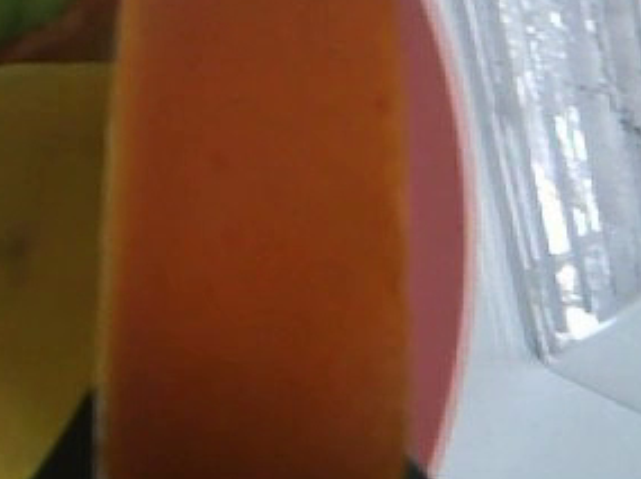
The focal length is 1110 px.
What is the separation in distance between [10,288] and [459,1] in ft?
0.47

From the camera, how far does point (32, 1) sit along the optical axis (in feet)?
0.53

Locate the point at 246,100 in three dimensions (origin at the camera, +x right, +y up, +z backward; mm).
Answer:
(-5, 9, -69)

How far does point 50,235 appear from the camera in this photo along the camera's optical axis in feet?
0.52

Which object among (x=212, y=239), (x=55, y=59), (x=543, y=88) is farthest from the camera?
(x=543, y=88)

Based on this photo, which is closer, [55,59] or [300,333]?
[300,333]

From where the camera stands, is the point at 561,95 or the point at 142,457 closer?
the point at 142,457

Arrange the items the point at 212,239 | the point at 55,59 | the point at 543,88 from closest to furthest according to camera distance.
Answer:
the point at 212,239, the point at 55,59, the point at 543,88

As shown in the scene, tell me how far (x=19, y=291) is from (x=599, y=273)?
189mm

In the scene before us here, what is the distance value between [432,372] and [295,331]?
16.5 centimetres

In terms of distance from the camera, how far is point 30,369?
161 mm

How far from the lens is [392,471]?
0.07m

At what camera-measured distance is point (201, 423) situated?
0.07 m

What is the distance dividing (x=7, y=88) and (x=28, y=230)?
0.81 inches

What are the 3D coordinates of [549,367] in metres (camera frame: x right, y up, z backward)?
(0.059, -0.033, -0.298)

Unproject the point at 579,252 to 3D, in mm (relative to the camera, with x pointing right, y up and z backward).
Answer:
(67, -3, -299)

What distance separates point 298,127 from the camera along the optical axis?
0.227ft

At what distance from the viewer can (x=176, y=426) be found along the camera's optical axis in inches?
2.68

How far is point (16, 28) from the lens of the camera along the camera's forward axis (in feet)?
0.52

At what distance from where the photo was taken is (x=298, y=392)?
0.07m

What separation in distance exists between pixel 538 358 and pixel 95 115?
0.17 metres
